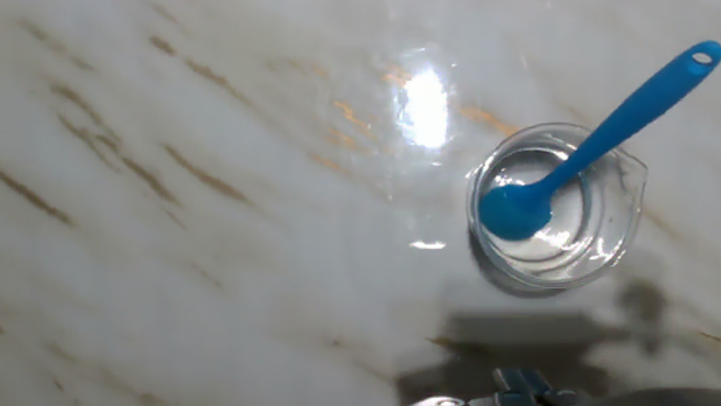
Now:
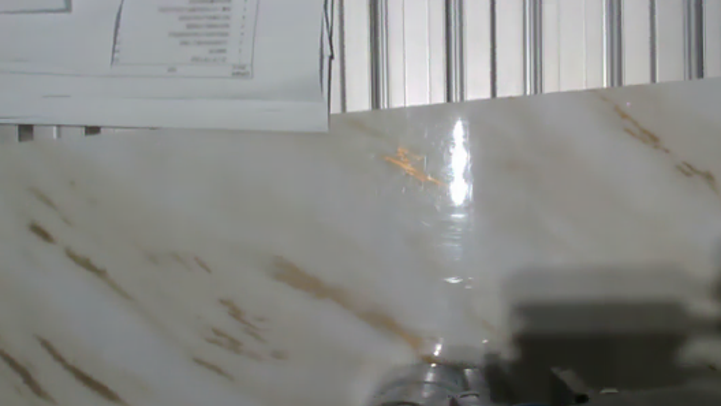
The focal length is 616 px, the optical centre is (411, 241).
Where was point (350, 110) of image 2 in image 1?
out of view
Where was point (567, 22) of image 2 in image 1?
out of view
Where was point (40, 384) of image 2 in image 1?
[166, 188]
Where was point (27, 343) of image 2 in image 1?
[152, 151]
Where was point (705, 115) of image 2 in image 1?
out of view
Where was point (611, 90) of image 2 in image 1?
out of view
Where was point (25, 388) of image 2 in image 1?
[152, 193]
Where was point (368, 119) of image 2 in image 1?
out of view
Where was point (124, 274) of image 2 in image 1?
[242, 82]
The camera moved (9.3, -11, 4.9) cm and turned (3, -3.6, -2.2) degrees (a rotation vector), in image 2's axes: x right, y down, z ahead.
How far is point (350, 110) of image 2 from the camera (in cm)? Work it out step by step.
In image 1: out of view, so can't triangulate
Depth ≈ 36.9 cm
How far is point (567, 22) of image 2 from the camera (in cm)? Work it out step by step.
In image 1: out of view, so can't triangulate
Depth ≈ 35.7 cm
